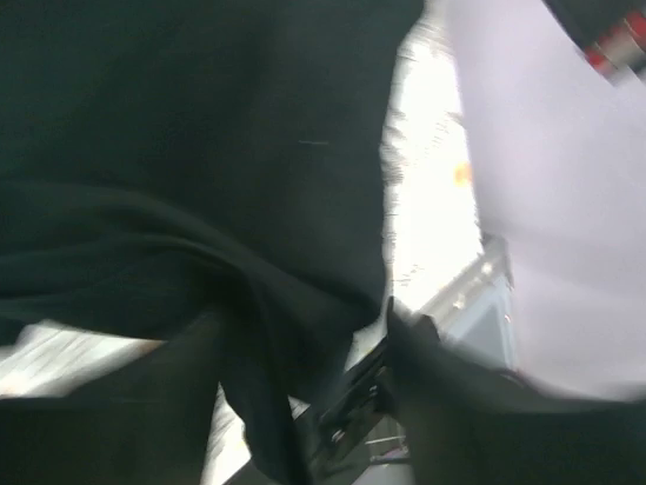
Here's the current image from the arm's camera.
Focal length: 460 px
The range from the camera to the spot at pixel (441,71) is 0.54m.
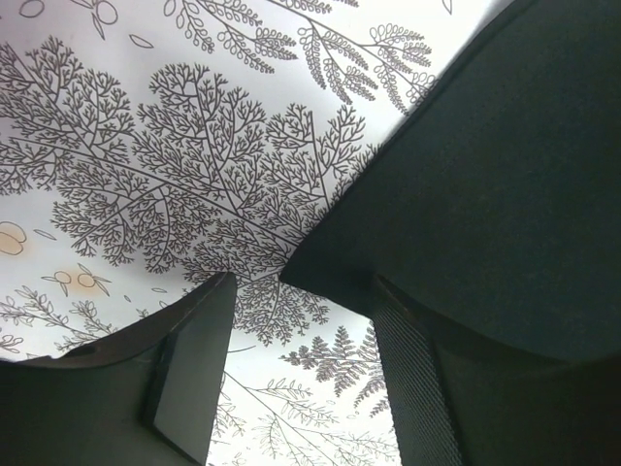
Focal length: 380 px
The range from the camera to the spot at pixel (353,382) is 0.18m.
